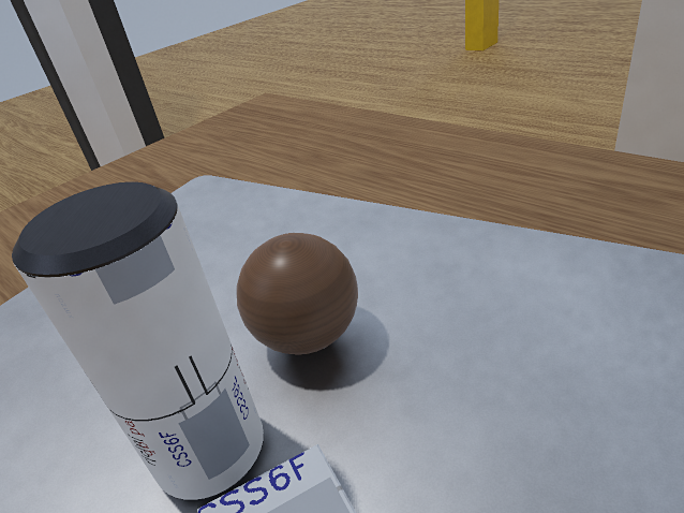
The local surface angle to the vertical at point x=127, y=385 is 0 deg.
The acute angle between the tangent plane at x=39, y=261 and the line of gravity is 46 deg.
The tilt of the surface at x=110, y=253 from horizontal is 46 deg.
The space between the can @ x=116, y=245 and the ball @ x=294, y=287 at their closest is 2.4 cm.
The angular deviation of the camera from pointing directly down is 55 deg.
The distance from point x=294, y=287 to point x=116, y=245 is 10.6 cm.
